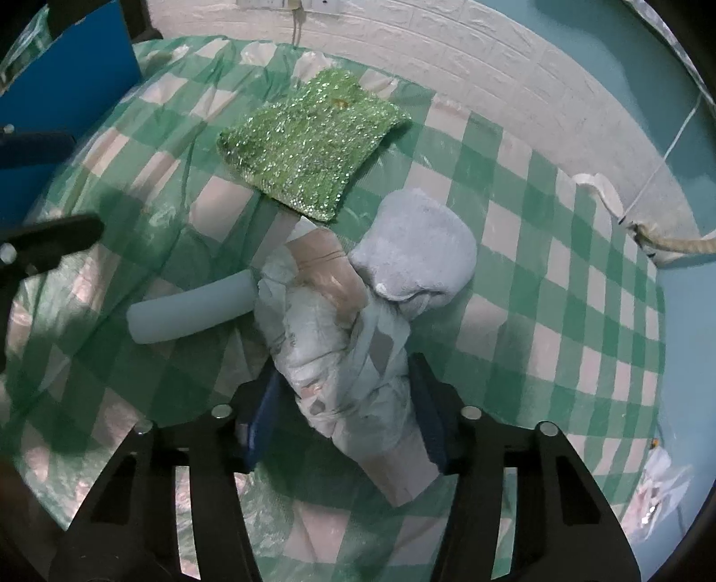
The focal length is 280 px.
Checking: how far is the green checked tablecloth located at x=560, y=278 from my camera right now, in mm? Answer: 160 millimeters
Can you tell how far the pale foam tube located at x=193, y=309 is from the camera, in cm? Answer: 11.4 centimeters
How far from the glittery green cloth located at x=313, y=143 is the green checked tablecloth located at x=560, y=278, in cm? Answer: 19.3 centimeters
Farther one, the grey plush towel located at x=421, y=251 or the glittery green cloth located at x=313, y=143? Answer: The glittery green cloth
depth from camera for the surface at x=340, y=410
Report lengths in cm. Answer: 9.1 centimeters
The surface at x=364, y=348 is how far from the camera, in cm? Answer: 9.4 centimeters
